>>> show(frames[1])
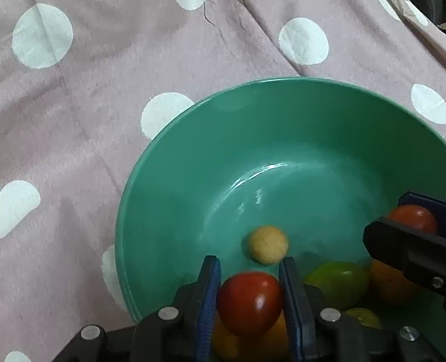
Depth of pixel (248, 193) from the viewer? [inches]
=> about 7.9 inches
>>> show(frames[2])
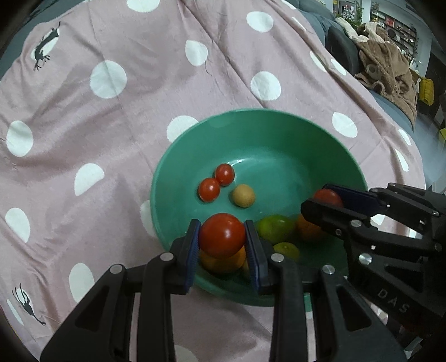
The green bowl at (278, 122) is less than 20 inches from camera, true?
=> yes
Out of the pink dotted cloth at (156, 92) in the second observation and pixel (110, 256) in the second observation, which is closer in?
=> pixel (110, 256) in the second observation
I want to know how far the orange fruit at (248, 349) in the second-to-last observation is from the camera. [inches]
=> about 4.3 inches
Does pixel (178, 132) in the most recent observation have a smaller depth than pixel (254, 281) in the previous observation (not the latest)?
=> no
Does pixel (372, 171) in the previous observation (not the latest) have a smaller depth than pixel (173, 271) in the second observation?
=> no
